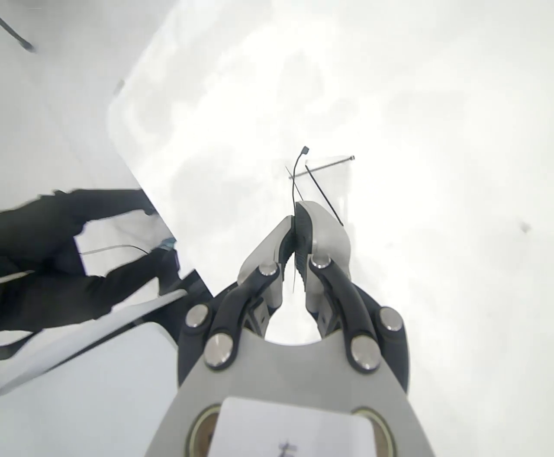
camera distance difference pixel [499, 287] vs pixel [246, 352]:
6.2 in
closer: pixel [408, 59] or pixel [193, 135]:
Pixel [408, 59]
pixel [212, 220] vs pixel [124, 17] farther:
Pixel [124, 17]
